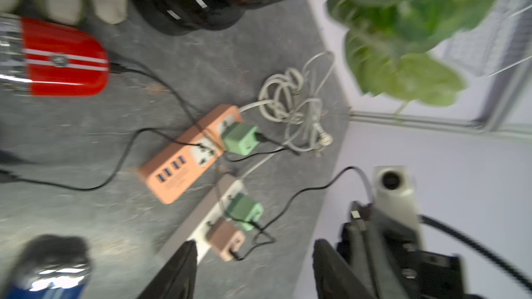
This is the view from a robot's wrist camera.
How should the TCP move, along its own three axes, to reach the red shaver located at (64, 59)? left: 15.4cm, then up: 6.9cm, then forward: 11.1cm
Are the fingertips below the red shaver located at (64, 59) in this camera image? yes
